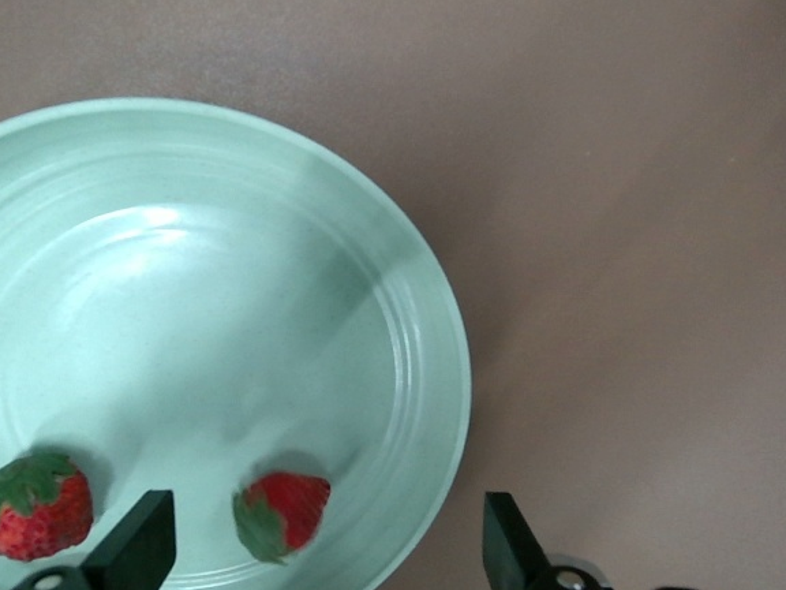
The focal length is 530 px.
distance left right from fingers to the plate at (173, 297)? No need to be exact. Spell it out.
Two inches to the left

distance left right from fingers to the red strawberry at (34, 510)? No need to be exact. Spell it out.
Four inches to the left

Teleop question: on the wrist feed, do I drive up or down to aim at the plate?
Up

